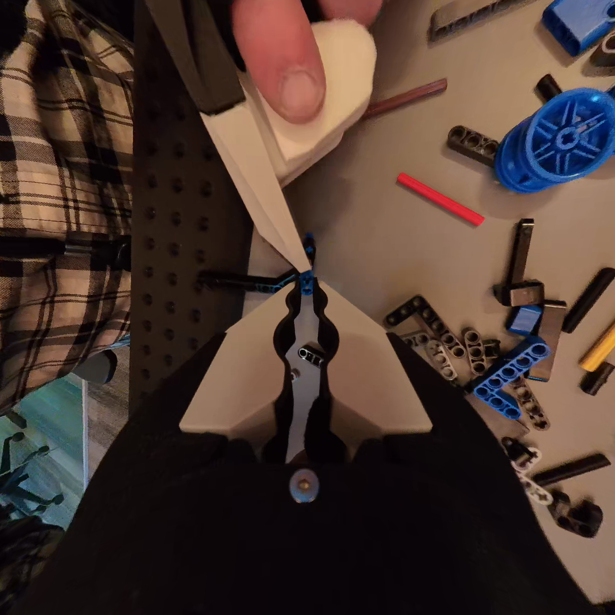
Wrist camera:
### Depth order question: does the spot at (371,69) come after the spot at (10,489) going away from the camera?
no

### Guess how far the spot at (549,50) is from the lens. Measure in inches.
4.3 inches

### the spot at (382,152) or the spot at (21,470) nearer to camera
the spot at (382,152)

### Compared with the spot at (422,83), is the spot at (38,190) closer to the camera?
no

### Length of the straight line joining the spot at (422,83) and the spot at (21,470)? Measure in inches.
141.9 inches

